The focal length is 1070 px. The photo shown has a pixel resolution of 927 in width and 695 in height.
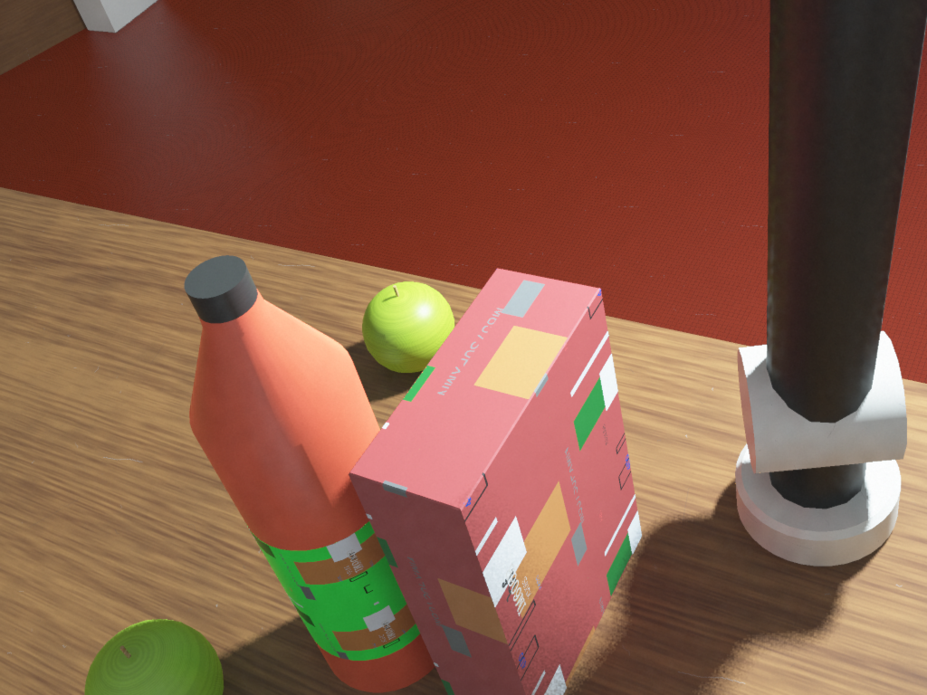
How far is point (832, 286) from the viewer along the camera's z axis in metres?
0.508

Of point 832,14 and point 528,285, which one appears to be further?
point 528,285

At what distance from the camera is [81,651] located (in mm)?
747

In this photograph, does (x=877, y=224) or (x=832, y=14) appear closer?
(x=832, y=14)

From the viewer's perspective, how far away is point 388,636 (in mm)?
635

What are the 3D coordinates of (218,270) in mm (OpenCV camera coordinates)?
(-114, -36, 498)

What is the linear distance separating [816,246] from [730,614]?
0.894 ft

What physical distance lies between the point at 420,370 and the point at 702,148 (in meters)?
1.471

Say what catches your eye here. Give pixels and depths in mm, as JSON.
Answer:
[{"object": "bottle", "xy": [295, 469], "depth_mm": 526}]

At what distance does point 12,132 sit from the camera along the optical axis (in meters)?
2.876

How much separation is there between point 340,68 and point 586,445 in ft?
7.585

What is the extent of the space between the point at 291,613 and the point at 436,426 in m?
0.278

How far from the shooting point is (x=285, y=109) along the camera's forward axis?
8.683 ft

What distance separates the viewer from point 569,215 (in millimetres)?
2103

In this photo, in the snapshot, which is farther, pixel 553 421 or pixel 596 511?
pixel 596 511

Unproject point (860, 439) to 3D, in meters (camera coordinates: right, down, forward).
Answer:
(0.223, 0.052, 0.603)

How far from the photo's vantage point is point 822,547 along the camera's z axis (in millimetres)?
654

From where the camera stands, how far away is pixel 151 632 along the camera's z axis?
2.147 ft
